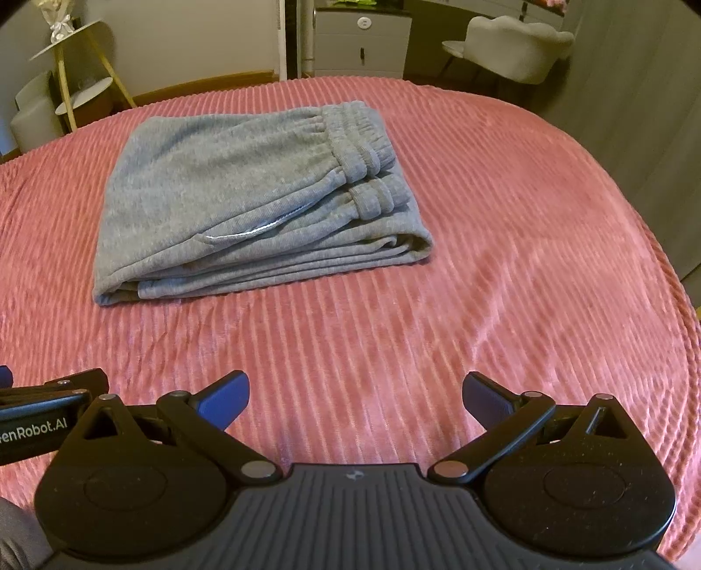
How far away does the spot at (321, 143) sit from the point where this was shot? Reply in plain English. -> The spot at (321, 143) sits 28.4 centimeters from the camera.
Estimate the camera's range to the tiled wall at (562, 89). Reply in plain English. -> I don't see any tiled wall in this image.
What's the length of the vector from the spot at (174, 376) to the bedspread at (525, 262)? Reply in plain English. -> The distance from the spot at (174, 376) to the bedspread at (525, 262) is 37.6 centimeters.
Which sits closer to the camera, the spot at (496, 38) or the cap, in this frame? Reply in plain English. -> I'd need a view that shows the cap, and this one doesn't.
